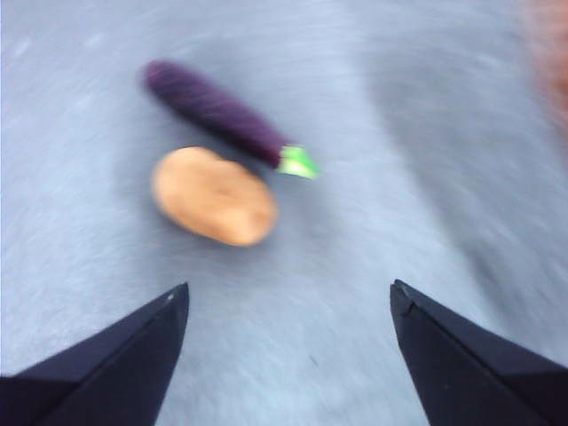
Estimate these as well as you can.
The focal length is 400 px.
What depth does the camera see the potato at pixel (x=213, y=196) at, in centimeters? It's about 29.8 cm away.
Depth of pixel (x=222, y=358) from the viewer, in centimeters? Estimated at 30.8 cm.
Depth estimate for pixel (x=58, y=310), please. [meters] It's about 0.304 m away.
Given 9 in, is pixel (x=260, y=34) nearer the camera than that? No
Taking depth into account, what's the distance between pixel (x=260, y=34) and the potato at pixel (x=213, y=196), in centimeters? It's about 22.7 cm.
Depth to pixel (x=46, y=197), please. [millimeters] Close to 335 mm.
